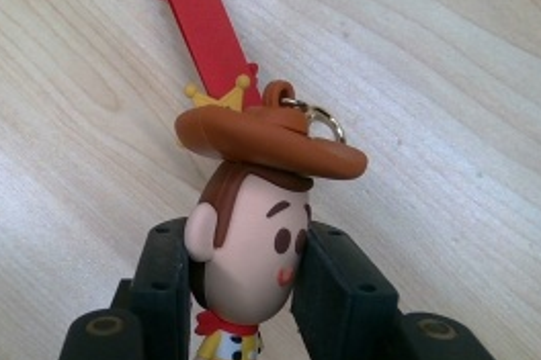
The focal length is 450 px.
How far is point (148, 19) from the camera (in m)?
0.174
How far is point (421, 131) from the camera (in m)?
0.170
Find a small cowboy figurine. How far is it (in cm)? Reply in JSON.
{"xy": [246, 226], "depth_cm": 9.1}
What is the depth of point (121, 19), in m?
0.174
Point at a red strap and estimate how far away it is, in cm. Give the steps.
Location: (207, 31)
Opposite edges: (193, 58), (237, 37)
Size in the image = √((237 - 193)² + (58 - 37)²) = 49 px
Actual size ≈ 1.7 cm
Depth = focal length · actual size / size in the image = 450 · 1.7 / 49 = 15.6 cm
